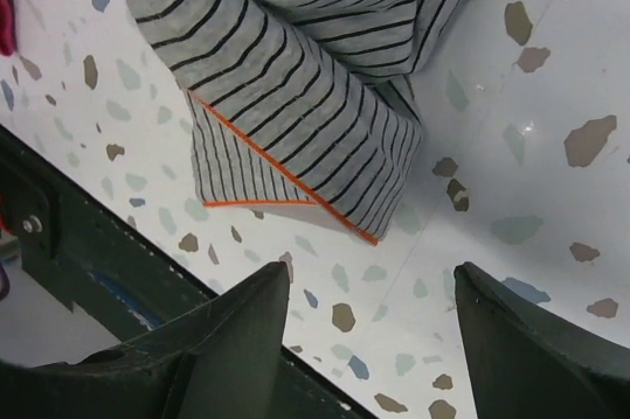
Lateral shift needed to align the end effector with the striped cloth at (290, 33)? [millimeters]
That's 21 millimeters left.

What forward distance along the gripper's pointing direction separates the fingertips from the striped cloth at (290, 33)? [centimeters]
Close to 3.5 centimeters.

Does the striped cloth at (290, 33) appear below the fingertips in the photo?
No.

